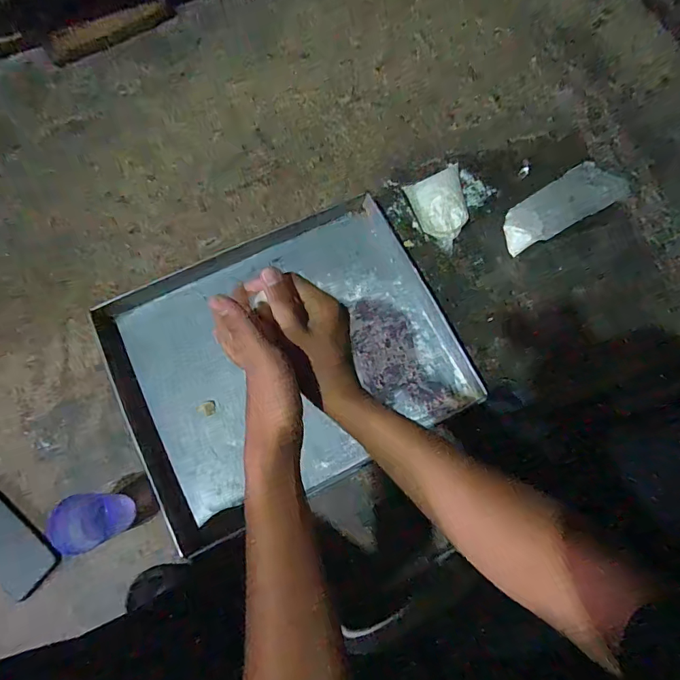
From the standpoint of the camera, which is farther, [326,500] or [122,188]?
[122,188]

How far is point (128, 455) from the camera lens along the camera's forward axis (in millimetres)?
708

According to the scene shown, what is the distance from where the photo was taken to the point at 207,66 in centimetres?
93.4

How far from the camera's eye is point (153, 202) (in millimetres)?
840

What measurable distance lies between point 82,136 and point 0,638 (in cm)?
86.7

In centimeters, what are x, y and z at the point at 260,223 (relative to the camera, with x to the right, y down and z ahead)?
(-15.0, -21.8, 82.3)

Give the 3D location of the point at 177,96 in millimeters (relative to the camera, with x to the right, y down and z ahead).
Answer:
(-338, -506, 915)

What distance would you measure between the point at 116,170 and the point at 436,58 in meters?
0.719

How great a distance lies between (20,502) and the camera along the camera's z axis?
684 mm

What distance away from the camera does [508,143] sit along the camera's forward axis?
0.897 meters

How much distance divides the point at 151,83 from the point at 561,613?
1.101m

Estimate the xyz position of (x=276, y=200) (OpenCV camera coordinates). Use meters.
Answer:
(-0.122, -0.267, 0.843)

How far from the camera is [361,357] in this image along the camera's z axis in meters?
0.759

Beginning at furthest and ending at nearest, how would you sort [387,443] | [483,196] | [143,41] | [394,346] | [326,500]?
1. [143,41]
2. [483,196]
3. [394,346]
4. [326,500]
5. [387,443]

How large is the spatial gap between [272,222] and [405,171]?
288 millimetres

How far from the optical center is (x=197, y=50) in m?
0.944

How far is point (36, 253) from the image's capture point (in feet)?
2.570

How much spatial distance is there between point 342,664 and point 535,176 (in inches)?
35.71

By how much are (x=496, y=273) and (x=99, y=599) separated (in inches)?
33.33

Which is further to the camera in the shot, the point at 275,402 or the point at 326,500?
the point at 326,500

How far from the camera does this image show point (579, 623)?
30.1 cm

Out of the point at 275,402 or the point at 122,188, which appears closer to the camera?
the point at 275,402

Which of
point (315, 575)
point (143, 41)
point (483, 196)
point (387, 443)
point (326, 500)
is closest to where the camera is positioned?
point (315, 575)
